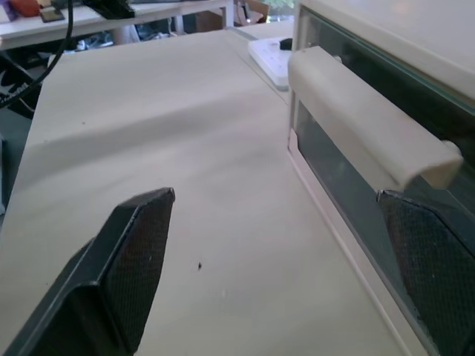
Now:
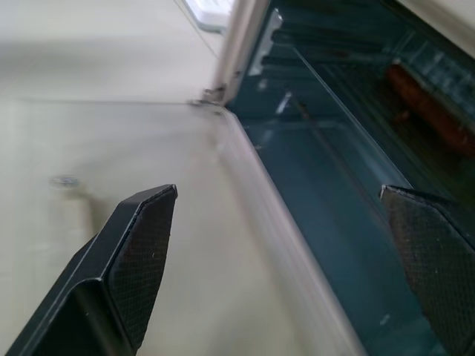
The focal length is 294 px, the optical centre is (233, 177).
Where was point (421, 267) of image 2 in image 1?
on the gripper
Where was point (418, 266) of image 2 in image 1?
on the gripper
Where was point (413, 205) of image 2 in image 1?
on the gripper
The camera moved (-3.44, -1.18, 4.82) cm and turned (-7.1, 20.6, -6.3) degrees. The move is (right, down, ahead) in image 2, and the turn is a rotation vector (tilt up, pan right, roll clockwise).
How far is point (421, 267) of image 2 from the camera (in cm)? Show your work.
Match in image 1: it moves with the camera, so can't triangulate
Estimated depth ≈ 7.8 cm
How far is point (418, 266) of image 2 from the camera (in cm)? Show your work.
Match in image 1: it moves with the camera, so can't triangulate
Estimated depth ≈ 8.0 cm
